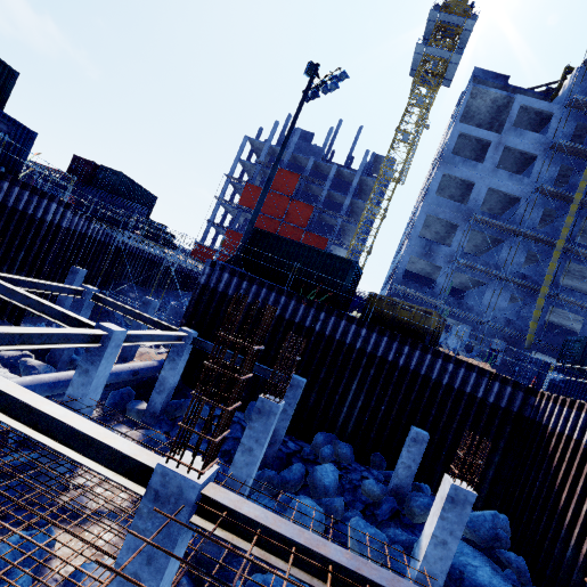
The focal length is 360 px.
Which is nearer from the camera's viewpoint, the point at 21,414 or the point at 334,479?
the point at 21,414

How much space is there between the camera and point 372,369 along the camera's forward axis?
16.1 metres

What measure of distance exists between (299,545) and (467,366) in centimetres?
1359

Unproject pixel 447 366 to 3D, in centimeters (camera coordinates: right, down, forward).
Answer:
(672, 319, 1567)

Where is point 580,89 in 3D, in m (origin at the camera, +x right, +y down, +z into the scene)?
(24.88, -17.64, 31.40)

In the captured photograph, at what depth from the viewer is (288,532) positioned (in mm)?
4240

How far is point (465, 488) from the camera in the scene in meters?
8.34

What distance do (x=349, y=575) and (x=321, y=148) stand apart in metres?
66.3

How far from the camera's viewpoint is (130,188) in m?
36.1

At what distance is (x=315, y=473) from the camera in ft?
43.9

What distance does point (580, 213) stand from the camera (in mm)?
30200

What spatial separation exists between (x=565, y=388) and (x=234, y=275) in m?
23.6

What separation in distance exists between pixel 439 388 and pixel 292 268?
8908mm

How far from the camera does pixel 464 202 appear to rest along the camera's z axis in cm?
3716

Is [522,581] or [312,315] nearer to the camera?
[522,581]

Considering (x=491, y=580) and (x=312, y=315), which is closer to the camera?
(x=491, y=580)

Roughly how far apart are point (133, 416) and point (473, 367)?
1452cm

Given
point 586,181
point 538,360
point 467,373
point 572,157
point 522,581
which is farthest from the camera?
point 572,157

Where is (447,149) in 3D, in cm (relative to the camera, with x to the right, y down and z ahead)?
(1377, -1280, 3255)

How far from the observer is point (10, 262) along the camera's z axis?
17.4 m

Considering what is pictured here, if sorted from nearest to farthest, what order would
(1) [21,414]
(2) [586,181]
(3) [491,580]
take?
1. (1) [21,414]
2. (3) [491,580]
3. (2) [586,181]

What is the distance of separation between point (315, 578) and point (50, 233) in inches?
790

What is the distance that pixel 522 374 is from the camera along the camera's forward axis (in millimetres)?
25447
